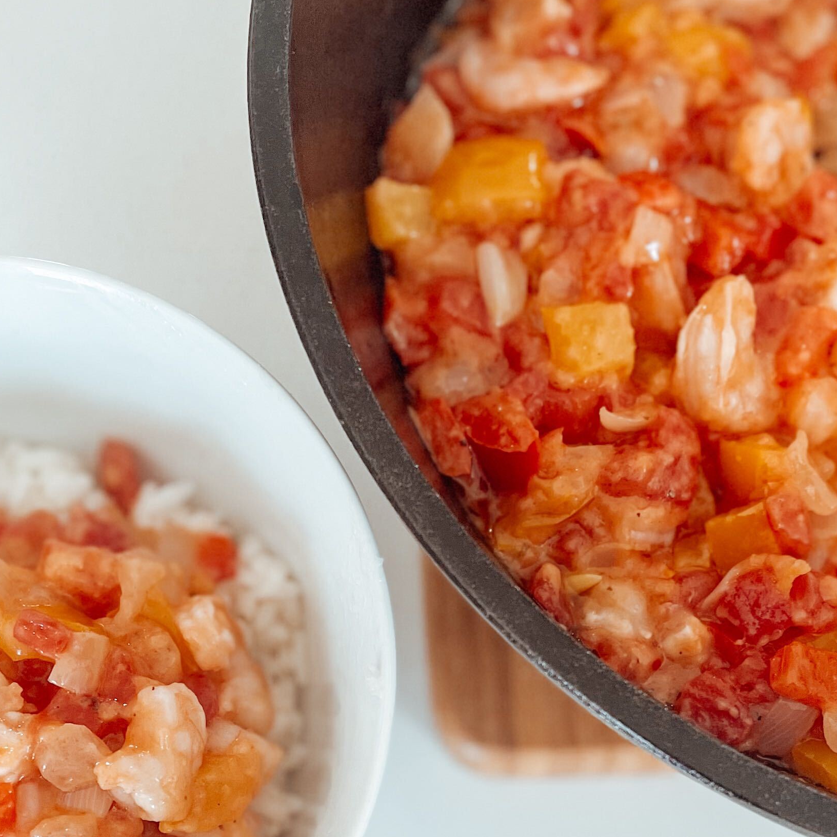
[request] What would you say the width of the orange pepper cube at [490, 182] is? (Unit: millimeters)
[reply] 16 millimeters
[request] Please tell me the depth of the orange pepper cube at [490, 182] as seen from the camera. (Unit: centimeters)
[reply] 41.0 centimeters
